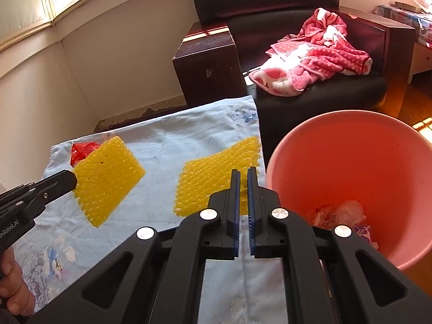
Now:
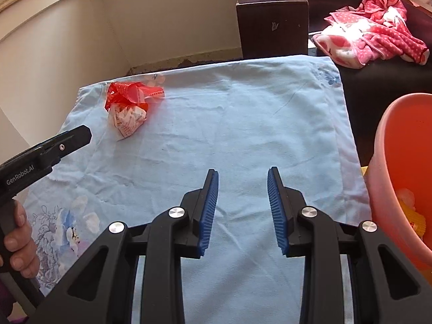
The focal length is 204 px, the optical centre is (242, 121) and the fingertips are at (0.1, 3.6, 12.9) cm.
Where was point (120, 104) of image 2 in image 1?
[82, 160]
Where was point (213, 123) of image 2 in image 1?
[150, 170]
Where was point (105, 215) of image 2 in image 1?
[78, 248]
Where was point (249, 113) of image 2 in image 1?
[176, 159]
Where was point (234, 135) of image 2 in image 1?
[164, 178]
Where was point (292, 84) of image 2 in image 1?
[210, 129]
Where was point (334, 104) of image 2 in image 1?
[247, 140]
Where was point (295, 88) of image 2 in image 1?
[212, 133]
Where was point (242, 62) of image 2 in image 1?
[173, 115]
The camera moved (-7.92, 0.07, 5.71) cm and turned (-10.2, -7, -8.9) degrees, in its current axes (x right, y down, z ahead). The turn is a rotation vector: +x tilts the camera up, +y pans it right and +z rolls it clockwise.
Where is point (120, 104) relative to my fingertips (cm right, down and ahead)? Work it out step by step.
In image 1: (82, 160)
Lens distortion: too large to triangulate
Estimated depth ≈ 26.0 cm
Right of the camera ≈ -17.8 cm
Down from the camera ≈ -2.6 cm
Offset = (right, down, depth) − fingertips = (-17.8, -2.6, 26.0) − (0.1, 3.6, 12.9) = (-17.9, -6.2, 13.1) cm
Would closing now pinch that exact spot? no
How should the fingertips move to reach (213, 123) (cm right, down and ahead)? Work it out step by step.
In image 1: (150, 170)
Lens distortion: too large to triangulate
Estimated depth ≈ 26.7 cm
Right of the camera = (x − centre x) × depth / focal length = (213 − 242) × 26.7 / 204 = -3.8 cm
Down from the camera = (y − centre y) × depth / focal length = (123 − 121) × 26.7 / 204 = 0.3 cm
Offset = (right, down, depth) − fingertips = (-3.8, 0.3, 26.7) − (0.1, 3.6, 12.9) = (-3.9, -3.3, 13.8) cm
Would closing now pinch that exact spot? no
